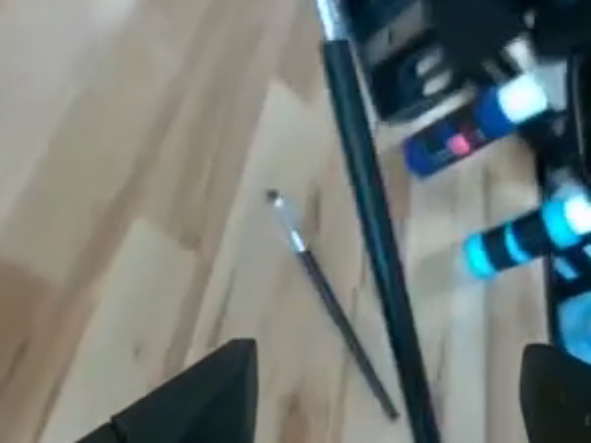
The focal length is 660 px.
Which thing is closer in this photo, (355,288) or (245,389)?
(245,389)

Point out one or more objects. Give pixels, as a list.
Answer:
- paintbrush (383, 280)

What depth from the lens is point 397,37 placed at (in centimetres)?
24.3

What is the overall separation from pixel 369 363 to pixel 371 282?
0.167ft

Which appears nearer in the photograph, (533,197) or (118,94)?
(118,94)

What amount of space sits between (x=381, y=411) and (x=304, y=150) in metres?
0.154

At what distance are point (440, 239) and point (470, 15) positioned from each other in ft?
0.941

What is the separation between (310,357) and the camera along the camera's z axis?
1.065ft

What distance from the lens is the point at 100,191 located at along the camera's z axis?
0.274 metres

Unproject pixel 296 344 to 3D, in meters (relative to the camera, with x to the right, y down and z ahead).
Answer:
(0.001, 0.061, 0.321)

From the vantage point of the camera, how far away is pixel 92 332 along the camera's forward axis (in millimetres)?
247

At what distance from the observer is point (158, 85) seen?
1.049 feet

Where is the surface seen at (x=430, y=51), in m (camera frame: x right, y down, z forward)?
(0.048, -0.060, 0.236)

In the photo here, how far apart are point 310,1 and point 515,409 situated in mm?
315

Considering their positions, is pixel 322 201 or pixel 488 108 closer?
pixel 322 201

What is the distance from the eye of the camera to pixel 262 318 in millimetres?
311

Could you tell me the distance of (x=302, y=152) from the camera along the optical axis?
0.382m

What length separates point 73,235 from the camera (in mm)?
258
